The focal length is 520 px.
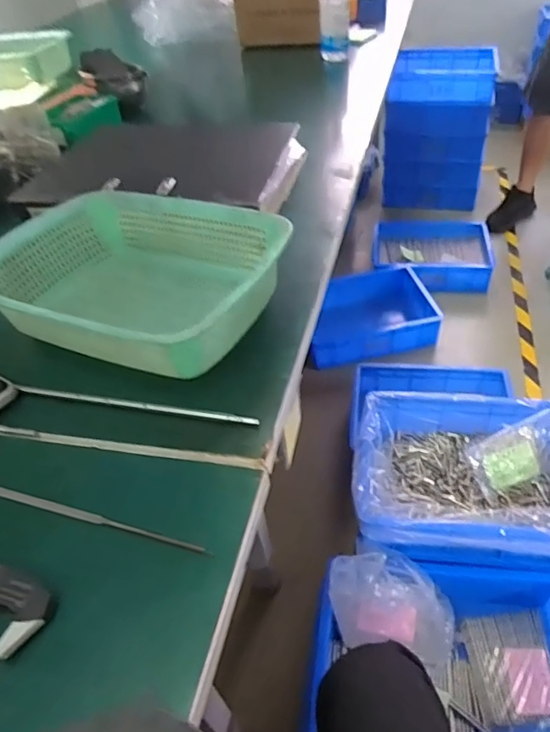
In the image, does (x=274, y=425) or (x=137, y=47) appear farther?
(x=137, y=47)

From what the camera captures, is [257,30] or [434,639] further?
[257,30]

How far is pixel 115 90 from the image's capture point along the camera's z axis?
1.038 m

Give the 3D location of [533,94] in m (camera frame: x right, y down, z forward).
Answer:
(0.840, -0.878, 1.640)

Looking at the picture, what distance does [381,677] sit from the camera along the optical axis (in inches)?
19.87

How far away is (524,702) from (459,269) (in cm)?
126.1

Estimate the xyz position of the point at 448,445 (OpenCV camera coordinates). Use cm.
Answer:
(35.0, 16.1, 100.4)

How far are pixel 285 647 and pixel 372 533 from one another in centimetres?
34.1

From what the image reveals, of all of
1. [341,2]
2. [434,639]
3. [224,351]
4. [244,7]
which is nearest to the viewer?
[224,351]

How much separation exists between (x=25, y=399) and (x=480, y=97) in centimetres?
182.7

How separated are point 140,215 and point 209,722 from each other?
2.265ft

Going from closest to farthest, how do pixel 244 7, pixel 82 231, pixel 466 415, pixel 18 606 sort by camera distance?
pixel 18 606 → pixel 82 231 → pixel 466 415 → pixel 244 7

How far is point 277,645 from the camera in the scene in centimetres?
100.1

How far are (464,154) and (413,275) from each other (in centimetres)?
62.3

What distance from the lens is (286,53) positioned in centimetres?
137.4

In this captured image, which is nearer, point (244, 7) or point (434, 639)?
point (434, 639)

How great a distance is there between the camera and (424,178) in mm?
1962

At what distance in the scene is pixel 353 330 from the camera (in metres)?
1.421

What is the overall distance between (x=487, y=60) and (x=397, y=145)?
16.90 inches

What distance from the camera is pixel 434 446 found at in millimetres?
1012

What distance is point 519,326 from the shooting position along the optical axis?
59.66 inches

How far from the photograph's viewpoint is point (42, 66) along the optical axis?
45.58 inches

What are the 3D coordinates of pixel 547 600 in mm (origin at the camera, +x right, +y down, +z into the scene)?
(457, 394, 816)
